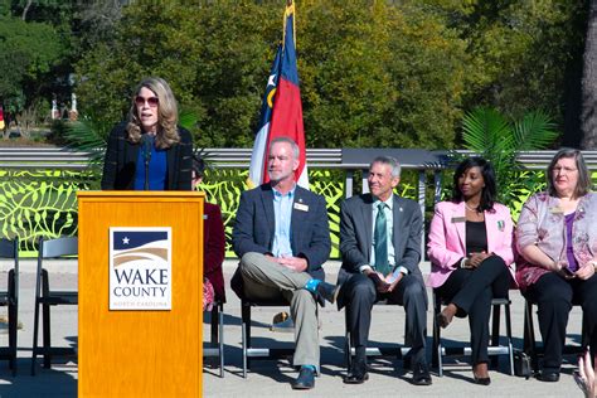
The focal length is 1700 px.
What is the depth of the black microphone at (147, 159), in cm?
933.4
